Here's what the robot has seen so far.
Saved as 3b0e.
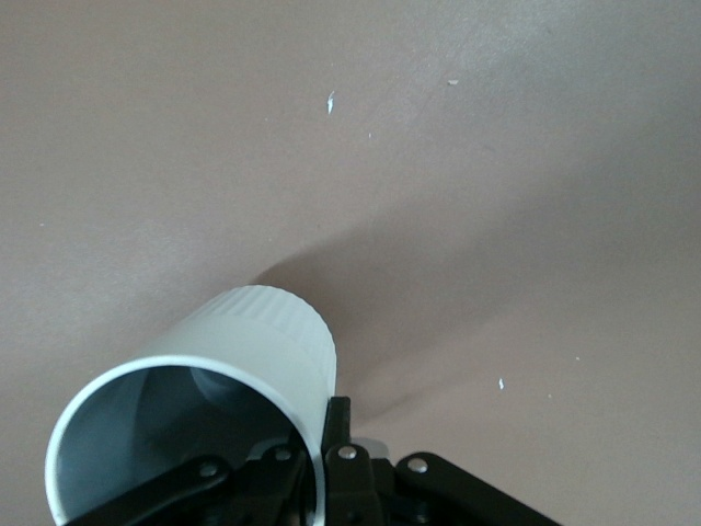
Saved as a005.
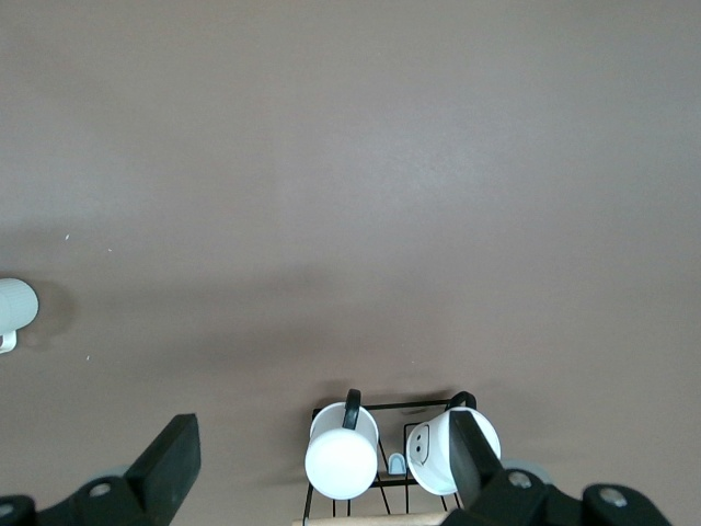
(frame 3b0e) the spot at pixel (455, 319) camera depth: 0.237 m
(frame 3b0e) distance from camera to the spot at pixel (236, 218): 0.227 m
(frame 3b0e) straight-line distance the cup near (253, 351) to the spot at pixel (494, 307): 0.150 m
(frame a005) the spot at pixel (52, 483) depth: 0.673 m
